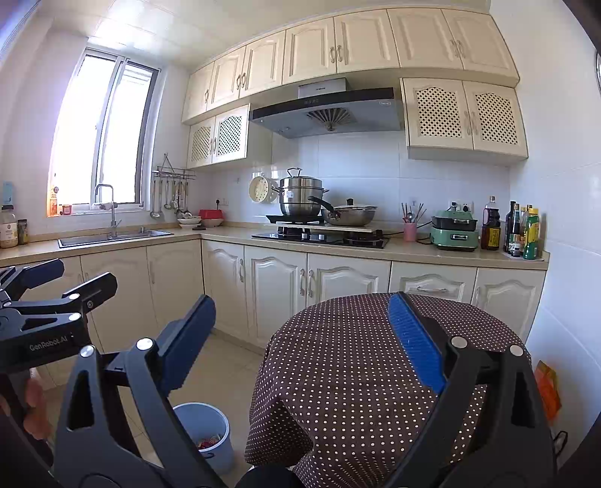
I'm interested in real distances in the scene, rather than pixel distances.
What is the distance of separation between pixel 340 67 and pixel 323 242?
1022 millimetres

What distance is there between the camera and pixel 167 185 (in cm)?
175.8

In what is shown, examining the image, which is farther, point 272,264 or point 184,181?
point 184,181

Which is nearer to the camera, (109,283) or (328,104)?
(109,283)

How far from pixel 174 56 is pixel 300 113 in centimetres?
148.3

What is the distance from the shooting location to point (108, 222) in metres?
1.23

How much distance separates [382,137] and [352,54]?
0.61m

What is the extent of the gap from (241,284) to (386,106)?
4.314ft

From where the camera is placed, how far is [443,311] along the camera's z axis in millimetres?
522

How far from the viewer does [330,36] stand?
1087 millimetres

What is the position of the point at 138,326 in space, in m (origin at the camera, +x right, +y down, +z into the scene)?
(-0.969, 0.565, 1.033)

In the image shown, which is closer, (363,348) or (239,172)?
(363,348)

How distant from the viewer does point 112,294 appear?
0.412 ft

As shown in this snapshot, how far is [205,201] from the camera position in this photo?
7.086 ft

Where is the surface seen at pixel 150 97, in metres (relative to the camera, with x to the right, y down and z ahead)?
(-1.403, -1.234, 1.521)

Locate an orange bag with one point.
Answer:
(546, 387)

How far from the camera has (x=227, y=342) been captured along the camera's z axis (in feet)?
4.92

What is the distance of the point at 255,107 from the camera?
157.0 centimetres
